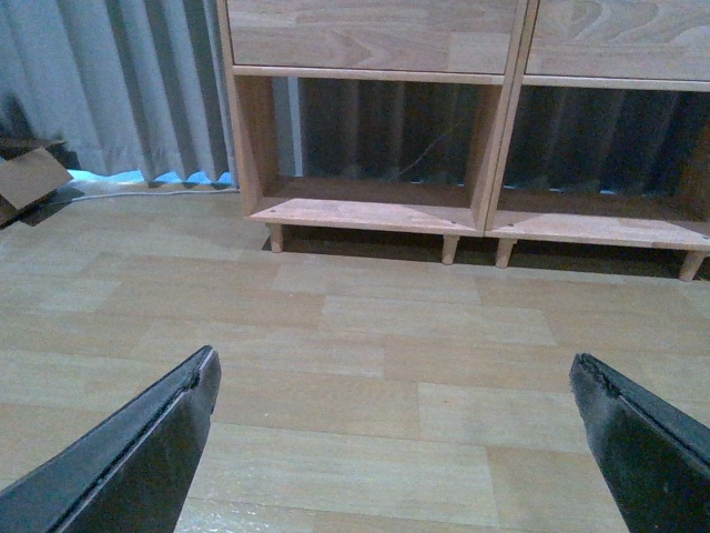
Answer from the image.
From this vantage point, how far off is the surface at column 87, row 381? Answer in a sentence.
Answer:
The depth of the surface at column 87, row 381 is 80.2 centimeters.
From this vantage point, how far off is the surface at column 332, row 368? Answer in a sentence.
Answer:
The depth of the surface at column 332, row 368 is 84.4 centimeters.
From this vantage point, how far off is the surface at column 194, row 250? Answer in a sentence.
Answer:
The depth of the surface at column 194, row 250 is 119.8 centimeters.
From this vantage point, how far off is the surface at column 174, row 101? Answer in a sentence.
Answer:
The depth of the surface at column 174, row 101 is 136.0 centimeters.
From this vantage point, how far off is the surface at column 198, row 142? Answer in a sentence.
Answer:
The depth of the surface at column 198, row 142 is 143.8 centimeters.
From this vantage point, how far off is the surface at column 264, row 327? Answer in a sentence.
Answer:
The depth of the surface at column 264, row 327 is 94.0 centimeters.
Say the depth of the surface at column 525, row 237. Answer in a sentence.
Answer:
The range from the camera to the surface at column 525, row 237 is 110.9 centimeters.
distance the surface at column 198, row 142 and the surface at column 264, row 327
Answer in a sentence.
Answer:
The distance separating the surface at column 198, row 142 and the surface at column 264, row 327 is roughly 79.9 centimeters.
